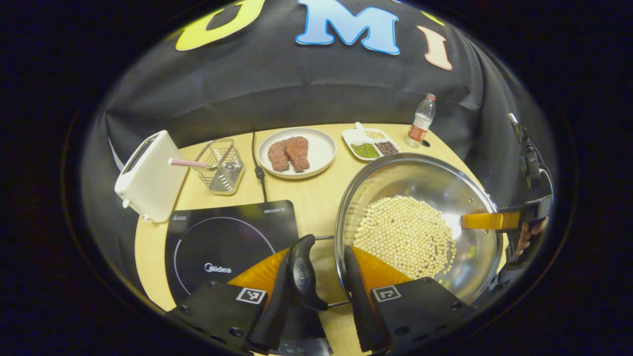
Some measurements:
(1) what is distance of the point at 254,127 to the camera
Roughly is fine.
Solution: 20 inches
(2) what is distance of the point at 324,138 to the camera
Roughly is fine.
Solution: 18 inches
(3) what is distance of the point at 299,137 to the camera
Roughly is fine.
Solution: 18 inches
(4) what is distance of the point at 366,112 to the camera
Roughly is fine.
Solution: 21 inches
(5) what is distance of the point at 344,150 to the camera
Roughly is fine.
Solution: 18 inches
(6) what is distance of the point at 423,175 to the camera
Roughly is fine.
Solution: 9 inches
